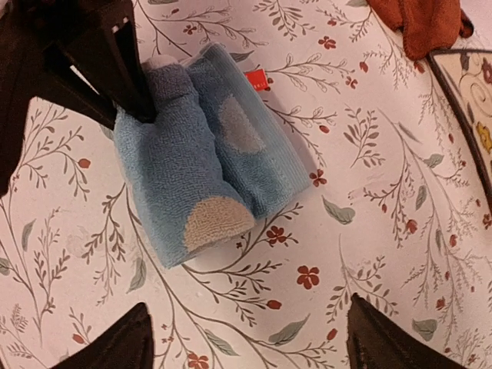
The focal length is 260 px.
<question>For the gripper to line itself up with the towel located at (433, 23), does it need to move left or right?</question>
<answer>right</answer>
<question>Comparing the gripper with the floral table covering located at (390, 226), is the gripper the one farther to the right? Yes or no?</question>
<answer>no</answer>
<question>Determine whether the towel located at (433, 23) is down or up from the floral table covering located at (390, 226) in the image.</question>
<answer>up</answer>
